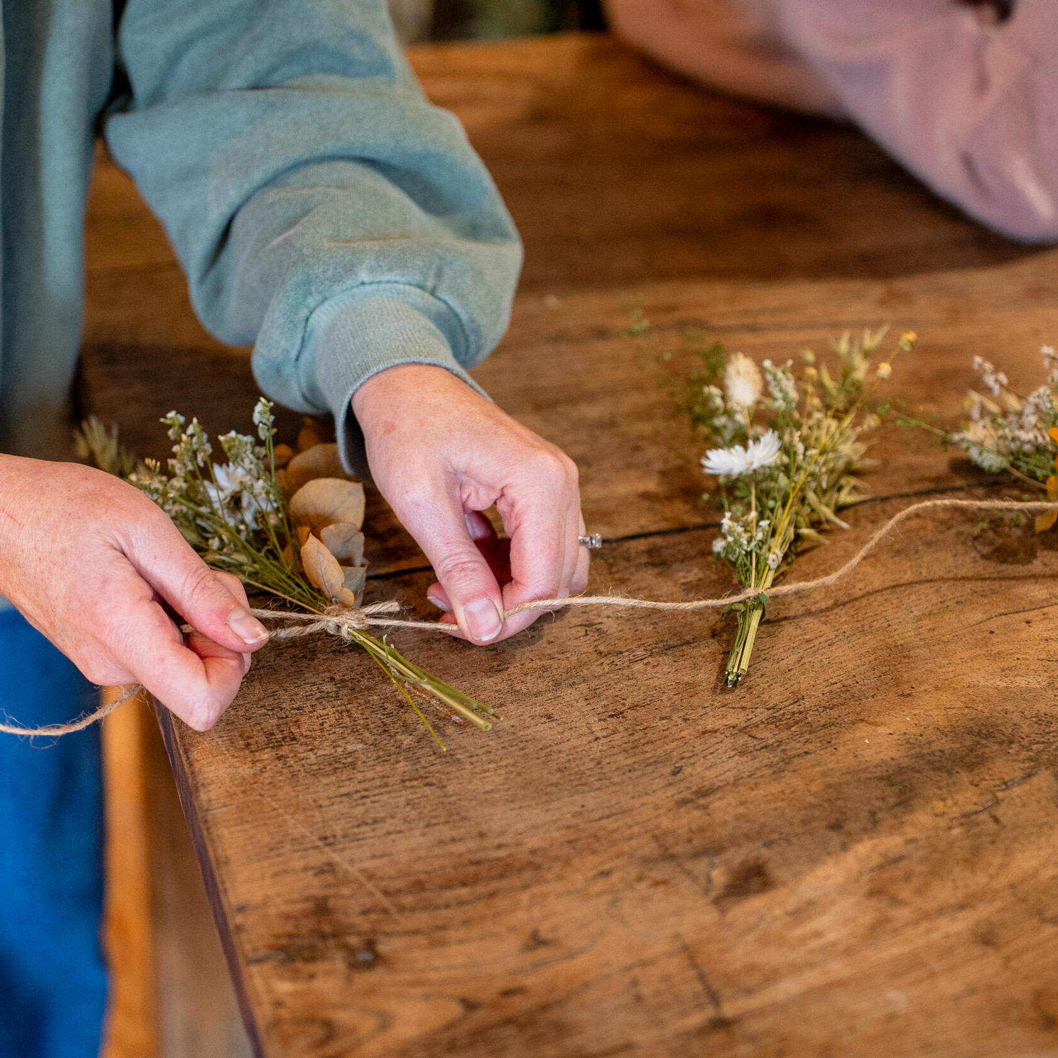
Question: What distance separates the dried flower bundle at (277, 529) from the camera?
Answer: 595 mm

Question: Measure longest side of the dried flower bundle at (277, 529).
Answer: 205 mm

